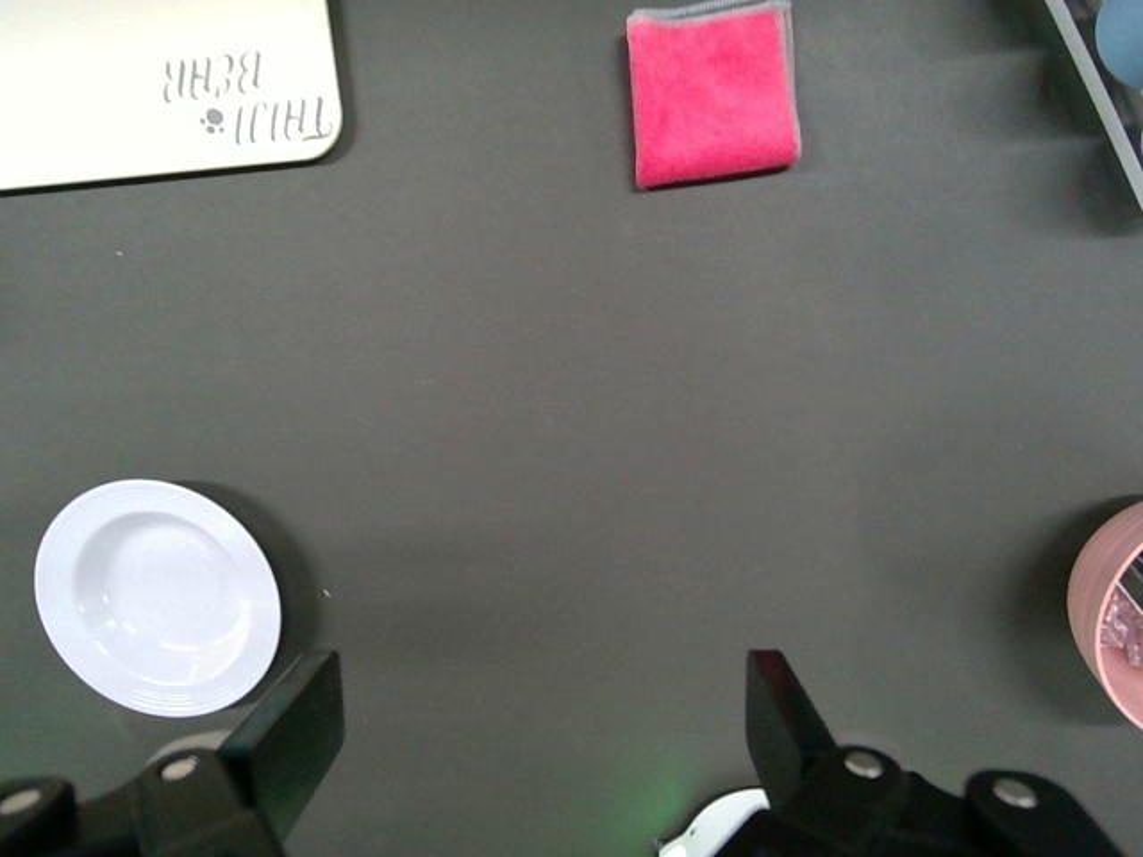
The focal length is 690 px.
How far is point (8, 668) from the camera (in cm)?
66.4
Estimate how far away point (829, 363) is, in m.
0.549
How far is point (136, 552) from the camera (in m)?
0.614
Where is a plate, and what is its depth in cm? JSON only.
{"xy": [158, 595], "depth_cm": 62.2}
